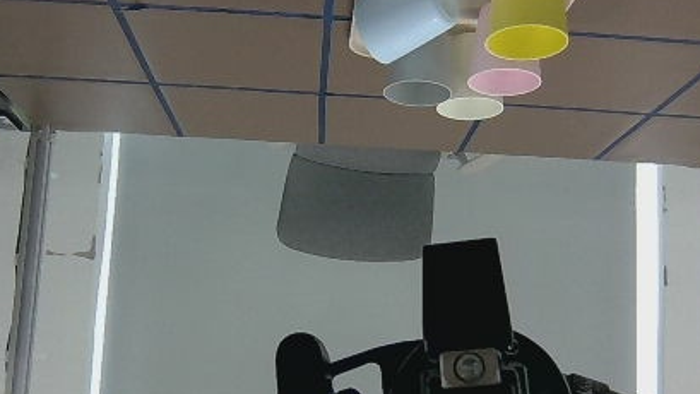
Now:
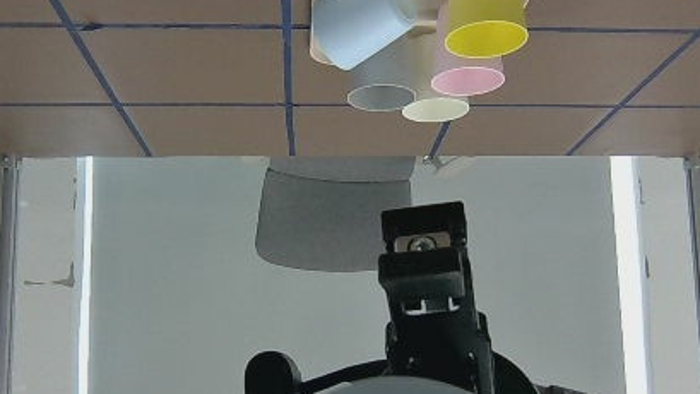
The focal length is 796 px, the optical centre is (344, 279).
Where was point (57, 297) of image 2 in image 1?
[77, 268]
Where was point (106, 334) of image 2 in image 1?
[124, 309]
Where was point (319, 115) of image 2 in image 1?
[350, 105]
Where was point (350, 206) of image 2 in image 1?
[372, 196]
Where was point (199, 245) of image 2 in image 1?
[220, 226]
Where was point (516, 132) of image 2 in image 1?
[545, 134]
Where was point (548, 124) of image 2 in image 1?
[578, 127]
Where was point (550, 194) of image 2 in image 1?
[573, 196]
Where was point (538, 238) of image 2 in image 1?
[558, 240]
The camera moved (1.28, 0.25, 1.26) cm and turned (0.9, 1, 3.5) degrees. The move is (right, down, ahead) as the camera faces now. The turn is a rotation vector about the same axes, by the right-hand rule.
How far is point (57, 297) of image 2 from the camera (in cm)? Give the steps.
Match in image 1: (77, 268)
Lens distortion: small
Without the rotation = (77, 268) rotated by (-0.9, -1, -3.5) degrees = (62, 297)
Shift in x = 62 - 57 = 5 px, too small to triangulate
Depth: about 241.7 cm
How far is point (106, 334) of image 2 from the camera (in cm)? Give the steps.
Match in image 1: (124, 309)
Lens distortion: small
Without the rotation = (124, 309) rotated by (-0.9, -1, -3.5) degrees = (111, 336)
Shift in x = 111 - 106 = 5 px, too small to triangulate
Depth: about 240.6 cm
